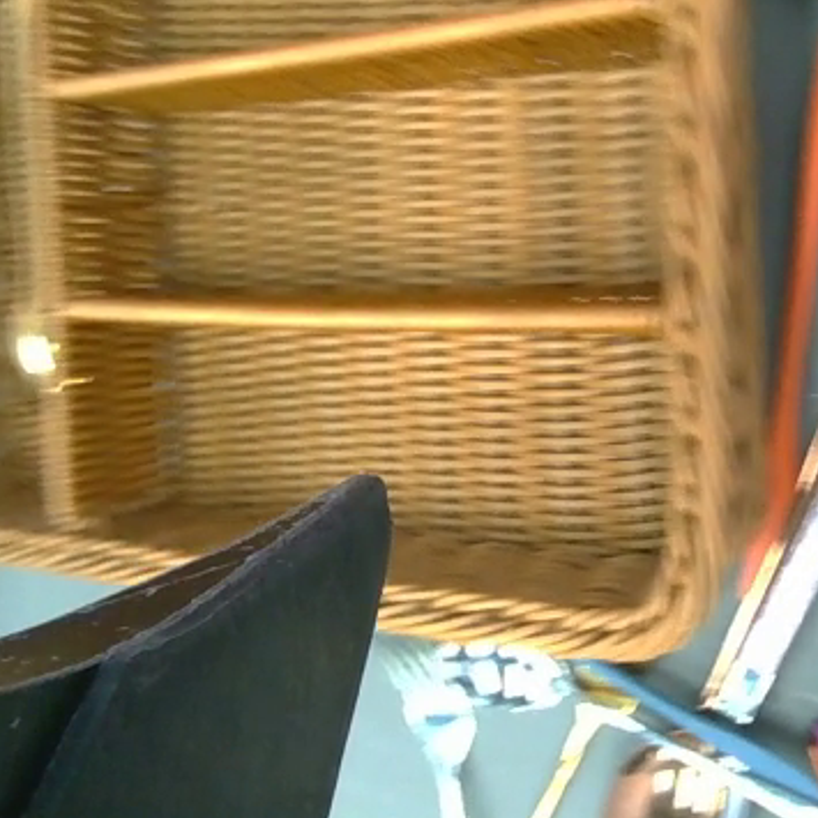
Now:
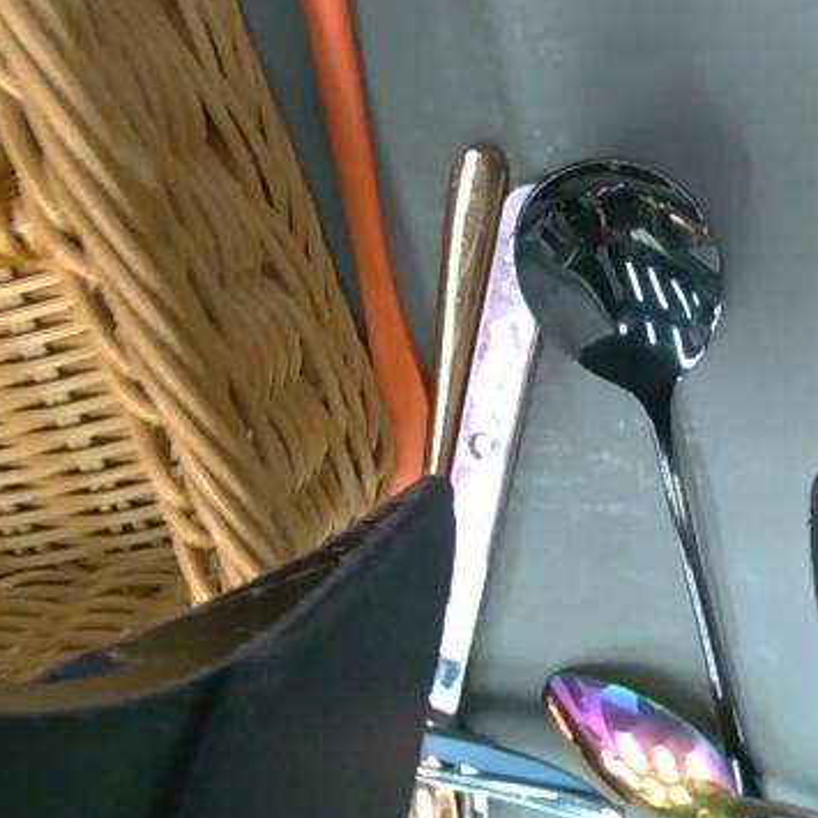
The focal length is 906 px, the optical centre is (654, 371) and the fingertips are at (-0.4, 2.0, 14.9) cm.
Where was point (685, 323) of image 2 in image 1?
out of view
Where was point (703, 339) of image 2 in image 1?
out of view
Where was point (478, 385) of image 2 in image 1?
out of view
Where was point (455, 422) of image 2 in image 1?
[812, 504]
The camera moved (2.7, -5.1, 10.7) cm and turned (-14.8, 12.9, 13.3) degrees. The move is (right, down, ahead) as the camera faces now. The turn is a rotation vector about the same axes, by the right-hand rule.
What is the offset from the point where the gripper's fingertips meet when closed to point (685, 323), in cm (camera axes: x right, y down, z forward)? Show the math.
Same point in image 1: out of view, so can't triangulate
Estimated depth ~ 16.8 cm
Right of the camera = (x - centre x) * depth / focal length = (685 - 654) * 16.8 / 906 = 0.6 cm
Down from the camera = (y - centre y) * depth / focal length = (323 - 371) * 16.8 / 906 = -0.9 cm
Offset = (right, down, depth) - fingertips = (0.6, -0.9, 16.8) - (-0.4, 2.0, 14.9) = (1.0, -2.9, 1.9) cm
Between the fingers? no
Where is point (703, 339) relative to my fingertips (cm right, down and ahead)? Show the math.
Same point in image 1: out of view, so can't triangulate
Estimated depth ~ 17.2 cm
Right of the camera = (x - centre x) * depth / focal length = (703 - 654) * 17.2 / 906 = 0.9 cm
Down from the camera = (y - centre y) * depth / focal length = (339 - 371) * 17.2 / 906 = -0.6 cm
Offset = (right, down, depth) - fingertips = (0.9, -0.6, 17.2) - (-0.4, 2.0, 14.9) = (1.3, -2.6, 2.3) cm
Between the fingers? no
